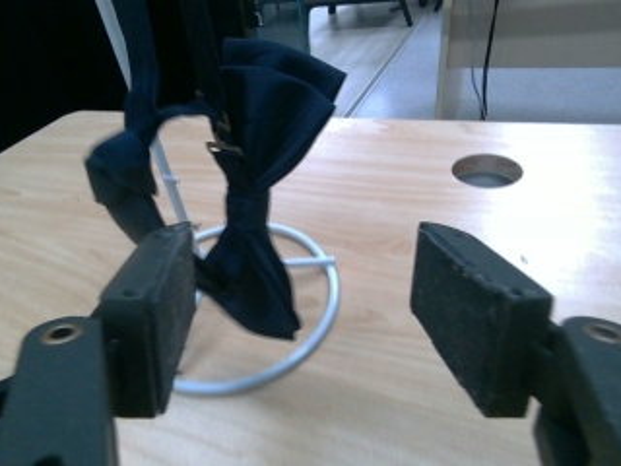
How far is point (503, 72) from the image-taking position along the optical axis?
80.71 inches

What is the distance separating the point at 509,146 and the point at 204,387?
30.2cm

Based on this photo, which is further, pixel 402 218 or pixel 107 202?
pixel 402 218

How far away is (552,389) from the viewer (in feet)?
0.226

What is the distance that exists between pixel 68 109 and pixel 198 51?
136.8cm

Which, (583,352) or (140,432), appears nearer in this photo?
(583,352)

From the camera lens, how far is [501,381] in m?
0.075

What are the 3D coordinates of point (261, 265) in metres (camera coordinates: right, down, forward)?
(-0.020, 0.013, 0.168)

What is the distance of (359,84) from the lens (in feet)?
7.480

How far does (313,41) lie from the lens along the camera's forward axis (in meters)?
3.043

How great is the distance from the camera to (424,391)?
0.665ft

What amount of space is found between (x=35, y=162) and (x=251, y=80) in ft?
1.422

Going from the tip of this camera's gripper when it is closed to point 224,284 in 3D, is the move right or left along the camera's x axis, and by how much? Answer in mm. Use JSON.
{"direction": "left", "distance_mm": 33}

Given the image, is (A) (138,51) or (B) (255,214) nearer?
(A) (138,51)

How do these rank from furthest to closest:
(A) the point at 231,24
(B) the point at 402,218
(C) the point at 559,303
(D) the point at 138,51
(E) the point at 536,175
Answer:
(A) the point at 231,24 → (E) the point at 536,175 → (B) the point at 402,218 → (C) the point at 559,303 → (D) the point at 138,51

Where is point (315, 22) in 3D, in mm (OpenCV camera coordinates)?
(33, -1726, 3460)

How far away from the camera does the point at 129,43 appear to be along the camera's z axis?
0.117 m

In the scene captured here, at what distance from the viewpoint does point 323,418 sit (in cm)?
19.6

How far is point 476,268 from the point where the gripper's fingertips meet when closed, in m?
0.046

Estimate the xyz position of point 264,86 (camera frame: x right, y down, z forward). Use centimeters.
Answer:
(-1.6, -4.9, 14.1)

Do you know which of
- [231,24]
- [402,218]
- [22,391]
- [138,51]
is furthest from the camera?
[231,24]

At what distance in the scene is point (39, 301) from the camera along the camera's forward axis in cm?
27.5

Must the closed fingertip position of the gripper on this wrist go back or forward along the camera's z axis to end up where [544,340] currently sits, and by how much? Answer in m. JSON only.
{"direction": "back", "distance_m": 0.040}

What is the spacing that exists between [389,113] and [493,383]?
1.989m

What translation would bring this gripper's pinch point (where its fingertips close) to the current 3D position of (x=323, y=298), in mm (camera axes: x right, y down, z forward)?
(9, 32, 140)

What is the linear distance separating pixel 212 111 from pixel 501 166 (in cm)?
28.1

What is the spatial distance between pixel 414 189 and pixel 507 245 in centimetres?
8.2
